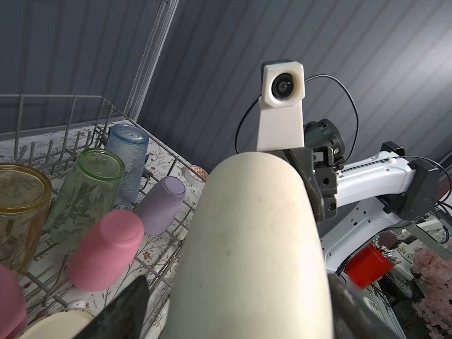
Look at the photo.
Q1. If I flick the pink cup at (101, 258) sideways toward whichever left-or-right border of the image is closest, does it go right or left?
A1. left

Q2. Suppose a robot drags the lilac tumbler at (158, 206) a little to the right. Relative to the image, is that toward the centre or away from the centre?
A2. toward the centre

Q3. If I rotate the picture 90 degrees clockwise, is the gripper above or below the pink cup?
A3. below

Q4. A scan reads the image's pixels row by row starting from the top. Which does it reach first, the lilac tumbler or the pink cup?
A4. the lilac tumbler

Q5. Suppose you skip the lilac tumbler except when it is nearer the camera than the pink cup. Do you skip the lilac tumbler?
A5. yes

